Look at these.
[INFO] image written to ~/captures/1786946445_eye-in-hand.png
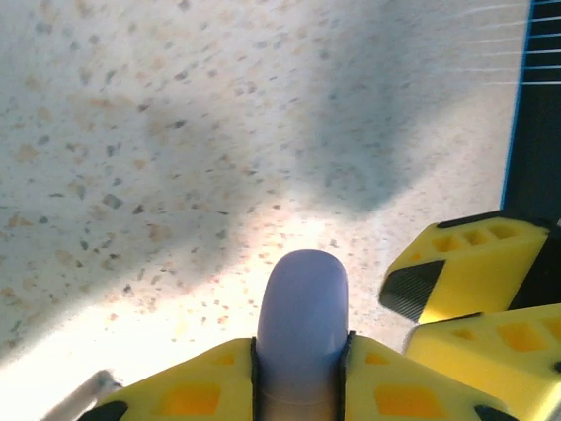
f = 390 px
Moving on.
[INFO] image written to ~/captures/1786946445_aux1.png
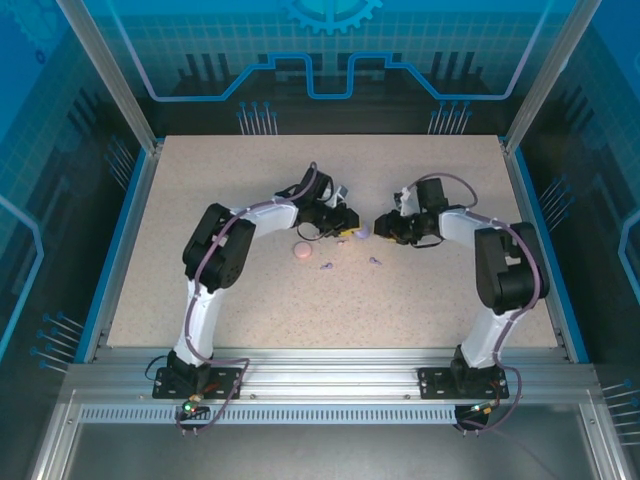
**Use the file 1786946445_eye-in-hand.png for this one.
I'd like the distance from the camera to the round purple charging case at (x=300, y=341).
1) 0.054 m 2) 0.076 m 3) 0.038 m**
2

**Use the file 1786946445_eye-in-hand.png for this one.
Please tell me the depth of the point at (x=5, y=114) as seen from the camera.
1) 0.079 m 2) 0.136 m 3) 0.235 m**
1

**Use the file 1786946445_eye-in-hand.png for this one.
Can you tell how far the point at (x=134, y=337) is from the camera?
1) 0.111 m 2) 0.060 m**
1

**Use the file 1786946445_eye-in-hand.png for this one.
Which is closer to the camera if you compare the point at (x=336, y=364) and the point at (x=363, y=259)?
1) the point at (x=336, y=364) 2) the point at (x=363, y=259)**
1

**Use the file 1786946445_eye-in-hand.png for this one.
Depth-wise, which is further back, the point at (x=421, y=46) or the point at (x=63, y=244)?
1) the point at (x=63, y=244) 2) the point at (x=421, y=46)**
2

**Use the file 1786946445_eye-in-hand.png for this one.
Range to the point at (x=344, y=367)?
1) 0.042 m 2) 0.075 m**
2

